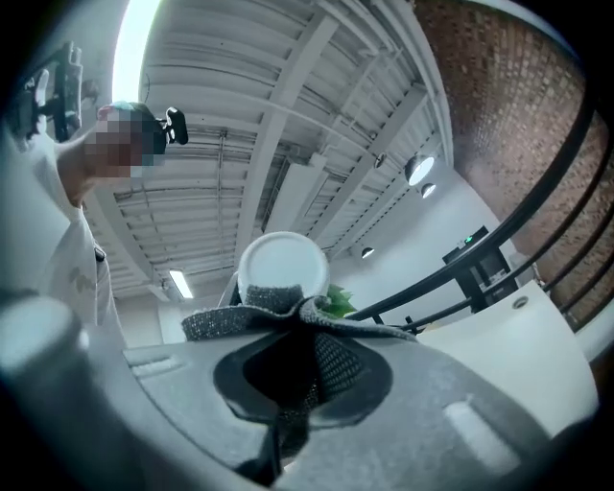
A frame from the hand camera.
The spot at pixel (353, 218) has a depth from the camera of 4626 mm.
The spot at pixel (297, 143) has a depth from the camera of 1761 mm.
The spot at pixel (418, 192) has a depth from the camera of 4269 mm.
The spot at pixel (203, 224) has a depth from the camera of 2114 mm.
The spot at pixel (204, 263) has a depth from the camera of 2935 mm.
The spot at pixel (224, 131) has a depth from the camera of 1203 mm.
